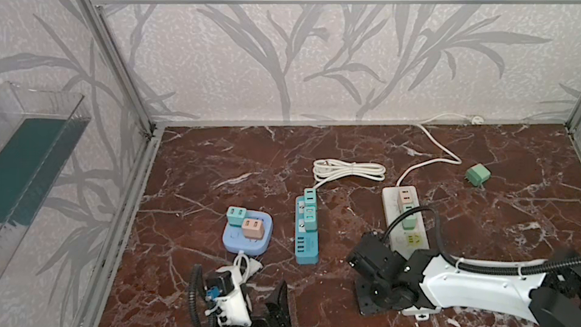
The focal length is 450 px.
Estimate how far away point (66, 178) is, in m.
0.954
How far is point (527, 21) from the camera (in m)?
1.059
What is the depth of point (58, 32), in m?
0.914
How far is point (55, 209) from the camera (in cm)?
90.3
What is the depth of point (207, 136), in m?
1.234
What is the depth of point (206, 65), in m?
1.144
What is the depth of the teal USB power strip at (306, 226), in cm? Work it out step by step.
Edges: (306, 189), (306, 263)
Physical size ≈ 16.4 cm
Size in pixels = 263 - 189 = 74 px
Depth = focal length * physical size / size in pixels = 450 * 16.4 / 74 = 99.7 cm
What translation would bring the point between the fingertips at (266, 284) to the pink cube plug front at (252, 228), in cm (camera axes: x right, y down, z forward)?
-5.6, -7.6, 16.4
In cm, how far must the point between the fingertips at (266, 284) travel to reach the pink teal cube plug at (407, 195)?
38.2
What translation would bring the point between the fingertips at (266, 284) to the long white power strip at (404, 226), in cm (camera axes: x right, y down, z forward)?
27.3, -7.3, 21.3
